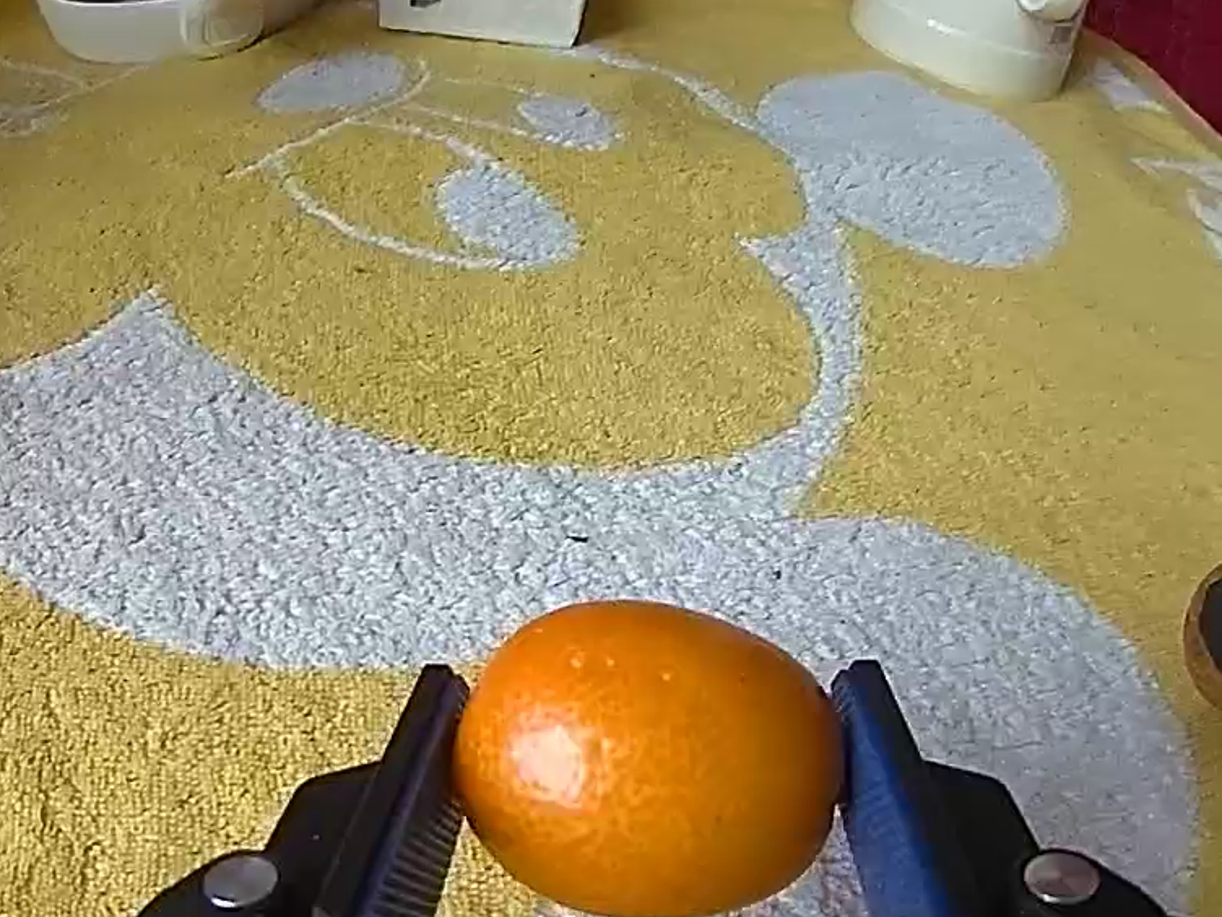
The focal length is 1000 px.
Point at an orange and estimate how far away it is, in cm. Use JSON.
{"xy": [645, 756], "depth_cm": 9.8}
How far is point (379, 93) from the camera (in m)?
0.367
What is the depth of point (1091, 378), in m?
0.308
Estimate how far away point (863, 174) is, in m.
0.371
